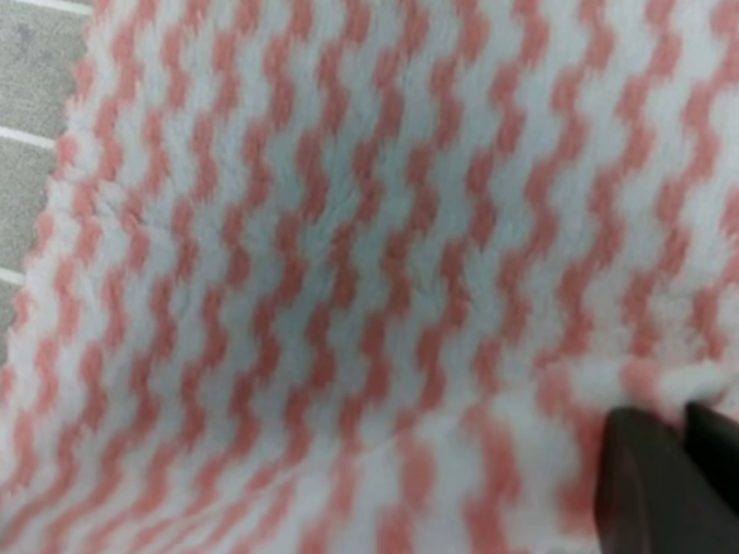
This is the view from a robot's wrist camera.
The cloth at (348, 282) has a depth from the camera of 0.17 m.
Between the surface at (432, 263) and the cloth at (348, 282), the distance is 0.02 m.
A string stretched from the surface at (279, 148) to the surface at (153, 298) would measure 0.04 m.
